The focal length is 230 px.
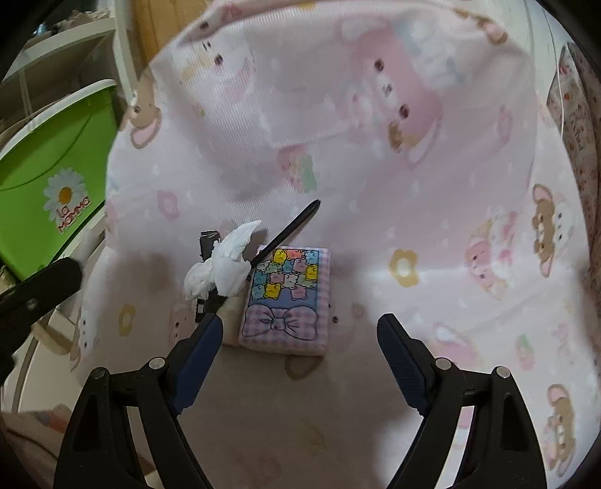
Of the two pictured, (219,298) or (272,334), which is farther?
(219,298)

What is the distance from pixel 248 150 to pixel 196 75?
0.218 feet

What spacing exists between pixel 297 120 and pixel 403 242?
4.41 inches

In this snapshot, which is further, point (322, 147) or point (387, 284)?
point (387, 284)

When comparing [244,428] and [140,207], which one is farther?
[140,207]

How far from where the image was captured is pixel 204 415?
116 millimetres

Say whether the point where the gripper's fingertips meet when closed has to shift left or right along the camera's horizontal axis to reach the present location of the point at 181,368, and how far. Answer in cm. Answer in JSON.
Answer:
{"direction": "left", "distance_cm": 4.4}

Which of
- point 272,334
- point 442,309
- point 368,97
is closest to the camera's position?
point 368,97

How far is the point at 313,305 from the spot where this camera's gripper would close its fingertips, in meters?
0.01

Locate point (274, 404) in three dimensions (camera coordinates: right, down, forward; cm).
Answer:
(-1.6, 9.3, 12.1)

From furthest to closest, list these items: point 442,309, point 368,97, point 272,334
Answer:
point 442,309
point 272,334
point 368,97

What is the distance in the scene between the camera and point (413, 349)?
0.259 ft

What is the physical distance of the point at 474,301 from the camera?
143 millimetres

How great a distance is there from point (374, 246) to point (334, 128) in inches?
3.52

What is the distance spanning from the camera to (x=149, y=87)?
119 mm

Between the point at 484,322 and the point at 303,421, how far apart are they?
0.485 ft

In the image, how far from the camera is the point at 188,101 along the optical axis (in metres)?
0.12

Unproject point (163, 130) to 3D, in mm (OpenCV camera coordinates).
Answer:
(-107, -97, 139)

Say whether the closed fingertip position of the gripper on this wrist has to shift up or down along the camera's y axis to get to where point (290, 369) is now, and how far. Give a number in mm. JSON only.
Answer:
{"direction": "down", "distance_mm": 39}

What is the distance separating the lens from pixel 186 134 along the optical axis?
0.452 ft

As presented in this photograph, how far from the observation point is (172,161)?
5.93 inches

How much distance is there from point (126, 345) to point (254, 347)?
0.463 feet

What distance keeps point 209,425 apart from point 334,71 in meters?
0.22

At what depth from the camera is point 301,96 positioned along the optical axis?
4.33 inches

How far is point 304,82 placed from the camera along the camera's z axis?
0.10 meters

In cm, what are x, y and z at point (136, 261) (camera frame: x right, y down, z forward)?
(-15.9, 0.7, 18.2)

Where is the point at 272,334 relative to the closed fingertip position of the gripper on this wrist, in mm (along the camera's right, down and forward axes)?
(-17, 9, -4)
